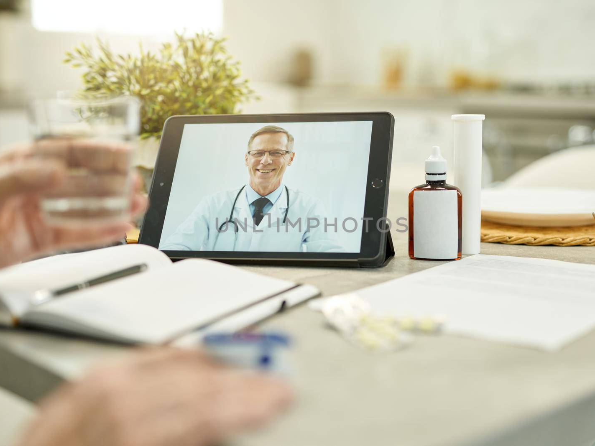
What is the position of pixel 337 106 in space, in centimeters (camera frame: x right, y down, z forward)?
(30, -87, 478)

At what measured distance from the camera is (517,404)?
0.42 metres

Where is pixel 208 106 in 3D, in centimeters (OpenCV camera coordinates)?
(-16, -21, 117)

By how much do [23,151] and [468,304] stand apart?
487mm

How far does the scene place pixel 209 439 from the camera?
38 centimetres

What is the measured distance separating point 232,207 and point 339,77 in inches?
186

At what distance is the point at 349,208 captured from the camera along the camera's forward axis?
86cm

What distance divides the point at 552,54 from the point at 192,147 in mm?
3488

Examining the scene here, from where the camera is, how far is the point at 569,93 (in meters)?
3.67

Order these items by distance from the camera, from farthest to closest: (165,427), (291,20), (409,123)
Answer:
(291,20) → (409,123) → (165,427)

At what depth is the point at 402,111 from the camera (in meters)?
4.35

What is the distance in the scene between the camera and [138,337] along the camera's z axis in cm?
52

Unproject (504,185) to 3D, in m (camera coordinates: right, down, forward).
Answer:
(0.60, -0.11, 1.84)

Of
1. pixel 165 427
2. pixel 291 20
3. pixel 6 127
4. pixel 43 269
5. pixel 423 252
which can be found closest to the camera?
pixel 165 427

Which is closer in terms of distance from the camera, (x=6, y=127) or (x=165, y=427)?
(x=165, y=427)

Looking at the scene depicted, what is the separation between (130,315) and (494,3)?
13.7 ft

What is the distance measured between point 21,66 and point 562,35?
10.5 ft

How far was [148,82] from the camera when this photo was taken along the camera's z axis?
114 cm

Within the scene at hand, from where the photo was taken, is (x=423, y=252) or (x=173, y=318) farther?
(x=423, y=252)

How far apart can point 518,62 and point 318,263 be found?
367cm

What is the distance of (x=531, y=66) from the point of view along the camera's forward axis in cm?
399

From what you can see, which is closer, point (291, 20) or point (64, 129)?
point (64, 129)

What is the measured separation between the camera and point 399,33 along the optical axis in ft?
16.0
